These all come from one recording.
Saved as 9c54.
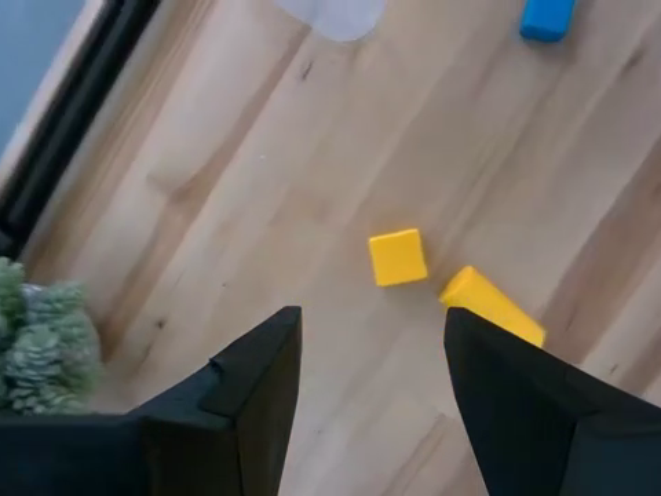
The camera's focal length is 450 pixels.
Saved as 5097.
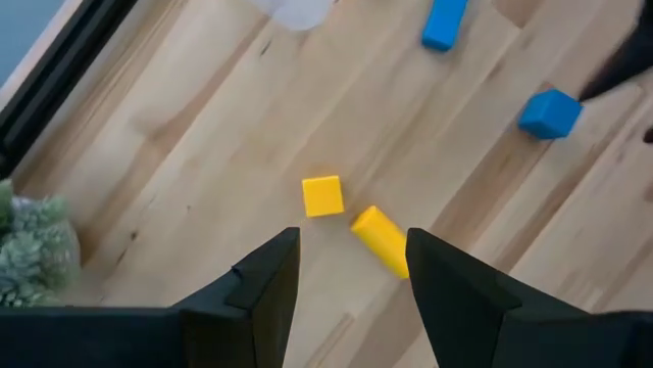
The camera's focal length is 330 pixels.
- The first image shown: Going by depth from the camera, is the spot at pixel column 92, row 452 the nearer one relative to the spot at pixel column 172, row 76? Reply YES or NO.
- YES.
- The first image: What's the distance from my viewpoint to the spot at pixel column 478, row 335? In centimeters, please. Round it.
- 9 centimeters.
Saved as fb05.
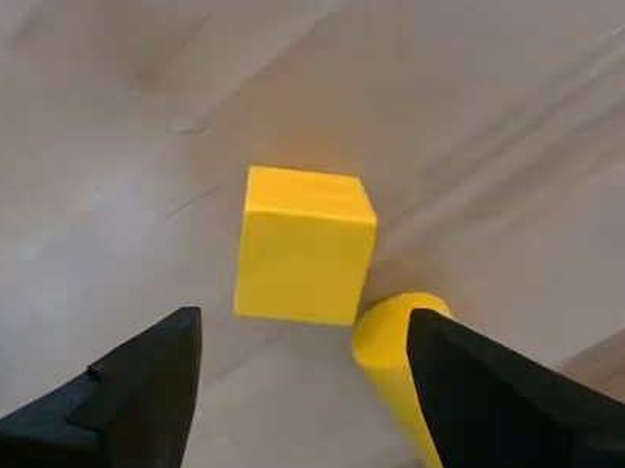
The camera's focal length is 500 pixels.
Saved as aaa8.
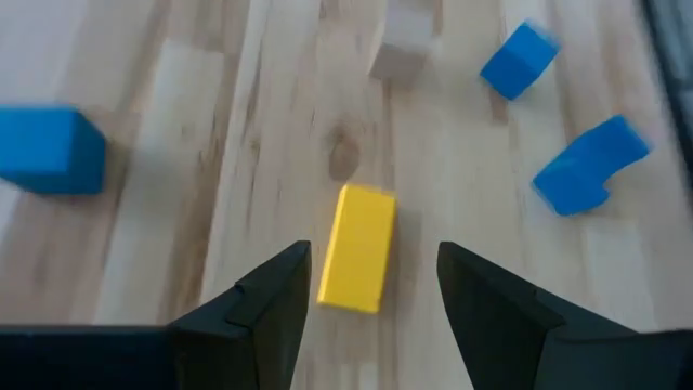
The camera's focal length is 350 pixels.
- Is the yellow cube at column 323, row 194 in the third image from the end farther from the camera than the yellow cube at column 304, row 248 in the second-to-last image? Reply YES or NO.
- YES.
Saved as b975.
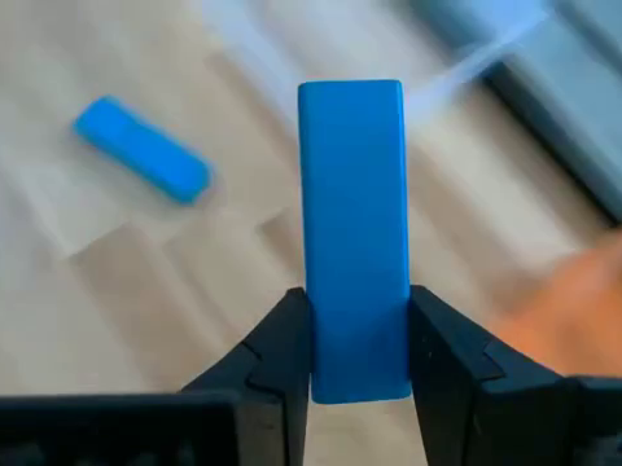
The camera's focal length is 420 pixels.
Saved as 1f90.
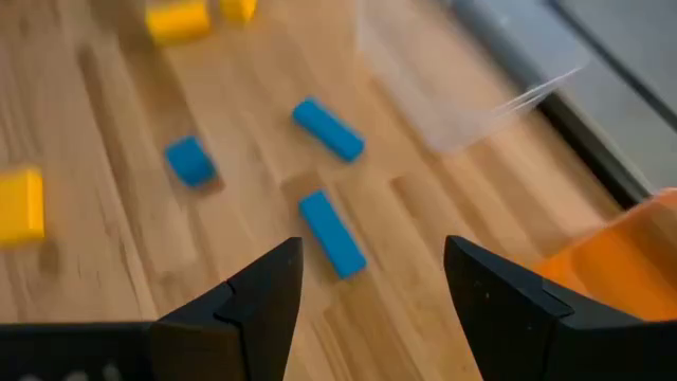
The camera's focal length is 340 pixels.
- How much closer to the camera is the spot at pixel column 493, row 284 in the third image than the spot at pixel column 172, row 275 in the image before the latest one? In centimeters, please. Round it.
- 7 centimeters.
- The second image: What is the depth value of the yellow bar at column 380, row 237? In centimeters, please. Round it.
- 27 centimeters.
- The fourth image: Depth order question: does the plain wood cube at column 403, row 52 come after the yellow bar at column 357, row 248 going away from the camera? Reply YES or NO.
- YES.
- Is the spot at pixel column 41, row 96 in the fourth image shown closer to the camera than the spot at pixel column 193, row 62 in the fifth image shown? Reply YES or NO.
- YES.
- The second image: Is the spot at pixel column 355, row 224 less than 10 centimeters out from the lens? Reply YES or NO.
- NO.
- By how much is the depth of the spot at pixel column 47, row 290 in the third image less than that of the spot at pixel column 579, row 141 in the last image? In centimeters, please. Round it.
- 19 centimeters.
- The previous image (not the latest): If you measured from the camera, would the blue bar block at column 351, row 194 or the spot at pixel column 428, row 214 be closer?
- The blue bar block at column 351, row 194.
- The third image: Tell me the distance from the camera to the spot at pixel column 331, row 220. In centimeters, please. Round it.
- 11 centimeters.
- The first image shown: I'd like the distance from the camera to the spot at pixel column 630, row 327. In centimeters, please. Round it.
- 28 centimeters.
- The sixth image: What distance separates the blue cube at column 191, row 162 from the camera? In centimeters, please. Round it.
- 29 centimeters.
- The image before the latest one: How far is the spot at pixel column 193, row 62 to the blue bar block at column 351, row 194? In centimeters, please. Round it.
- 22 centimeters.
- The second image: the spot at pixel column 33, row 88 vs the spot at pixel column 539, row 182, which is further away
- The spot at pixel column 539, row 182.
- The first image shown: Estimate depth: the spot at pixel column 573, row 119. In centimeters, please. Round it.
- 28 centimeters.
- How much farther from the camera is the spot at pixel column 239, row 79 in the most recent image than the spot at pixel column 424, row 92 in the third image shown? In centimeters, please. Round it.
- 23 centimeters.
